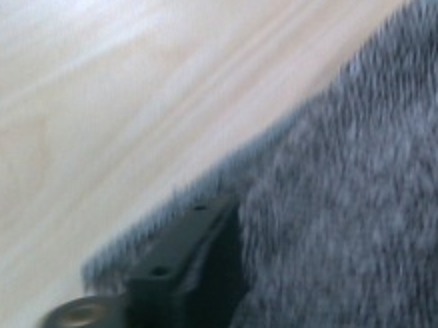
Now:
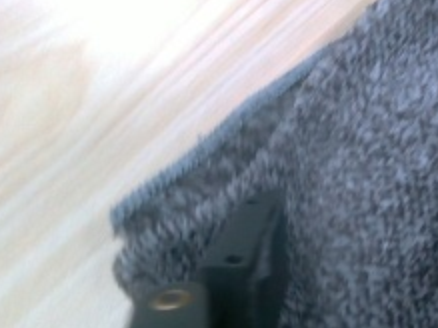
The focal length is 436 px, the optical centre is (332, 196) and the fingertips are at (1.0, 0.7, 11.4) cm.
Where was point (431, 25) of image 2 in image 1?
[401, 84]
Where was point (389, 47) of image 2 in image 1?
[363, 107]
